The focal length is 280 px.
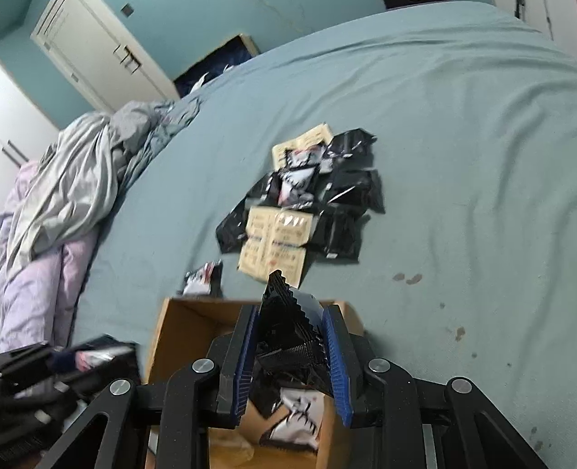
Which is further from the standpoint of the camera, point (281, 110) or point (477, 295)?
point (281, 110)

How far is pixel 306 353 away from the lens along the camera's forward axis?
113 millimetres

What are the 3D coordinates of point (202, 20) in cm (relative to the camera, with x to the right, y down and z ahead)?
(-59.2, -147.1, 145.1)

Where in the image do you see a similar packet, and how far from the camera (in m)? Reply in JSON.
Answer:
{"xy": [295, 421], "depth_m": 0.192}

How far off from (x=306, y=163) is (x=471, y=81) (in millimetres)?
307

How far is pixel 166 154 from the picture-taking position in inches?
27.86

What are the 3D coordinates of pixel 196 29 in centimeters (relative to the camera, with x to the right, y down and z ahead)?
(-64.3, -143.8, 151.1)

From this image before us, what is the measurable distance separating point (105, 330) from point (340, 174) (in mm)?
467

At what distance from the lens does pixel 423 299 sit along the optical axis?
0.220 m

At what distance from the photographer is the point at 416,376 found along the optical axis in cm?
18.9

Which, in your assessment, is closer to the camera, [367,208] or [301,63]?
[367,208]

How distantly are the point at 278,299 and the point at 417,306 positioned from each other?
0.164 m

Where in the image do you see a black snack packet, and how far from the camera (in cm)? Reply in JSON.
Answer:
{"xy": [291, 334], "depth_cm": 11.2}

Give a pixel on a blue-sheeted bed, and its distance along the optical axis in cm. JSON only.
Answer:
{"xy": [473, 138], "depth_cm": 27.5}

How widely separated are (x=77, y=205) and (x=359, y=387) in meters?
0.776

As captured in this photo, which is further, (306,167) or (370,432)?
(306,167)

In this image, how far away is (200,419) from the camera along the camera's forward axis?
6.1cm

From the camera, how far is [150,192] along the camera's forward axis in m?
0.611

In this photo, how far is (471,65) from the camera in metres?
0.343

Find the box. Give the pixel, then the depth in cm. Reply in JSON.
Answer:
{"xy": [195, 311], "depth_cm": 27.5}

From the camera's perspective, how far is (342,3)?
4.108 feet
